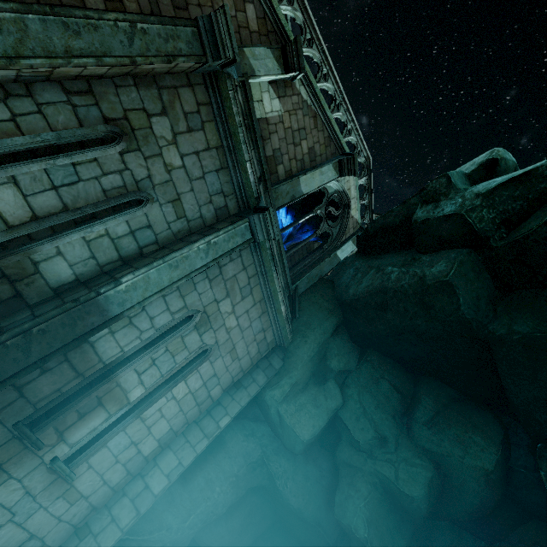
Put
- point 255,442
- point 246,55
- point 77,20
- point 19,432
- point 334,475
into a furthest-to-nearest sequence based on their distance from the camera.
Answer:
point 334,475 → point 255,442 → point 246,55 → point 19,432 → point 77,20

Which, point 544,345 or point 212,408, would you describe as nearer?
point 544,345

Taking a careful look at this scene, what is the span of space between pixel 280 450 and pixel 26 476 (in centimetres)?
527

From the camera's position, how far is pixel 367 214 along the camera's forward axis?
41.5 ft

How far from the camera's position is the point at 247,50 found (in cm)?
616

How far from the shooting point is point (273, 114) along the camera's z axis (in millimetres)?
7598

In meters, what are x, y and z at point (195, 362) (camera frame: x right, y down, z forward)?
(-1.71, 1.95, 5.98)

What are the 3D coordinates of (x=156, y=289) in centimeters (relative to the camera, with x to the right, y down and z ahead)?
(-189, 26, 443)

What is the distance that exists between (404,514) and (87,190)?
9.65m

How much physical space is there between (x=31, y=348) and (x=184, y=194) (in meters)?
3.21

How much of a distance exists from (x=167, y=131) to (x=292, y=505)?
364 inches

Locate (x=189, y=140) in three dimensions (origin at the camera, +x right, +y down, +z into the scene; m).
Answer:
(-1.52, -2.41, 4.95)

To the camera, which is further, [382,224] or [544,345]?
[382,224]

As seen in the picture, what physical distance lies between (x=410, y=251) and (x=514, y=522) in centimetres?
728

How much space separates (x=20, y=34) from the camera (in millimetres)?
2869

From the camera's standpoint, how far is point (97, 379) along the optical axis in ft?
15.5

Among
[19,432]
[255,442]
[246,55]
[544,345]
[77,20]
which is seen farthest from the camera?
[255,442]

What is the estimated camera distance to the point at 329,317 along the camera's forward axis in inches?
335

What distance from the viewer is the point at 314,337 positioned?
7.91 meters

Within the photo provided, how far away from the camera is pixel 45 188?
3.64m

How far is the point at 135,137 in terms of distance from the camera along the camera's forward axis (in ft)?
14.1

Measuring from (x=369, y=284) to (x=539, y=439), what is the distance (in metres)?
4.78
